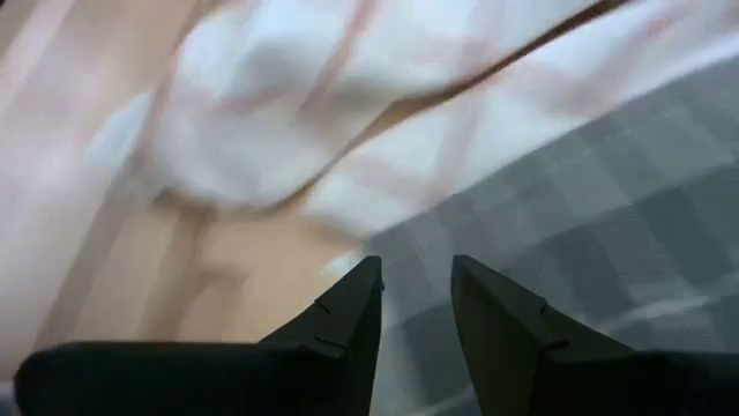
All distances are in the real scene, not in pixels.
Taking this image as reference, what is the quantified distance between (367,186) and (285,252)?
0.054m

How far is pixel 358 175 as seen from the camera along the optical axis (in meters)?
0.199

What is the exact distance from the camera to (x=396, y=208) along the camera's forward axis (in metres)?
0.189

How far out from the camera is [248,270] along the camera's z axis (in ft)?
0.574

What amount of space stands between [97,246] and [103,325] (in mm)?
41

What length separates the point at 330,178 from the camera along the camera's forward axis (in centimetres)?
19.9

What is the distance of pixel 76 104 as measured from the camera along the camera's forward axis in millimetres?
223

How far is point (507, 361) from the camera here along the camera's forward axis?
68 millimetres

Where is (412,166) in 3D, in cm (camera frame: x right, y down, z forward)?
(2.1, -2.4, 19.7)

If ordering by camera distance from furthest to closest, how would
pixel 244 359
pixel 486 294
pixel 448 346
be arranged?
pixel 448 346
pixel 486 294
pixel 244 359

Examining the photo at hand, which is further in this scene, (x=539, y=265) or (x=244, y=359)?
(x=539, y=265)

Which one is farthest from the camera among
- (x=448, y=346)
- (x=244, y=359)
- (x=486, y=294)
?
(x=448, y=346)

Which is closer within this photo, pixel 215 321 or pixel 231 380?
pixel 231 380

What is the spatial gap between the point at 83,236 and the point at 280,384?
20.8 cm

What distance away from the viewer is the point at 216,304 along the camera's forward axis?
0.170 m

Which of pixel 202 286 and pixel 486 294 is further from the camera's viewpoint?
pixel 202 286

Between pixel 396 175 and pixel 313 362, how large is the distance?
0.161 meters

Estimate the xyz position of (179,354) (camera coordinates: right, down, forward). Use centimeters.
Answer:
(-1.8, 1.3, 3.5)

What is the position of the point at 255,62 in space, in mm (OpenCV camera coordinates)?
(-59, -75, 189)

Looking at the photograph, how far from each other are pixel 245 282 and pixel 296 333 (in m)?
0.121

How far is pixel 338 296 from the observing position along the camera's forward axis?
7.8 cm

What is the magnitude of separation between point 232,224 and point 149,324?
0.058 metres

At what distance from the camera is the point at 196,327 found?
0.547ft
